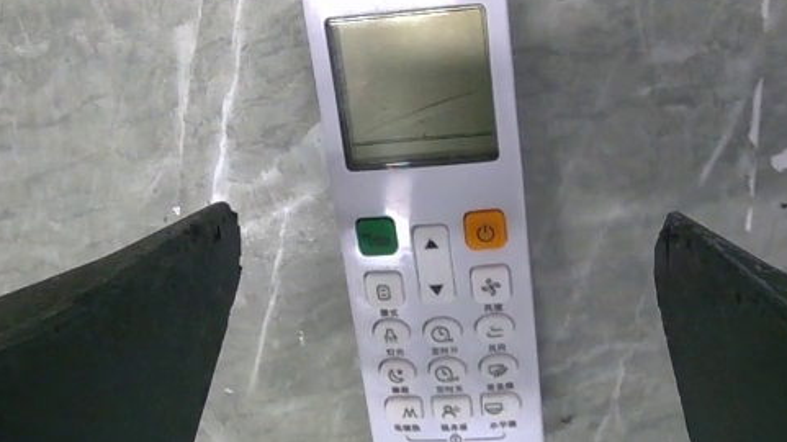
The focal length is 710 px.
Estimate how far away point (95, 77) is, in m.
0.18
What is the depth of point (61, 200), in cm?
19.4
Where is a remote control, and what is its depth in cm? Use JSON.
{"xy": [427, 153], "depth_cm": 16.5}
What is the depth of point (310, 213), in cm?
19.3
